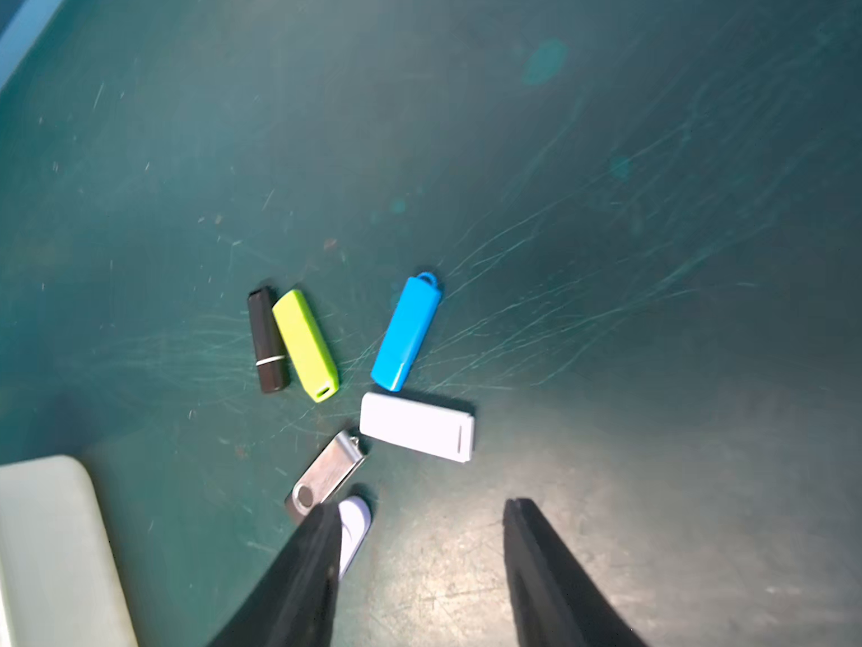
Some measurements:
Operator: Please work out how wide the white plastic flash drive @ 419,426 is. Measure in inches.
Robot: 0.8
Operator: What is the longest dimension of the white plastic flash drive @ 419,426, in inches?
Robot: 2.3
Operator: Measure the straight-line distance from the blue usb flash drive @ 422,295 to the white plastic flash drive @ 419,426. Measure in inches.
Robot: 2.3
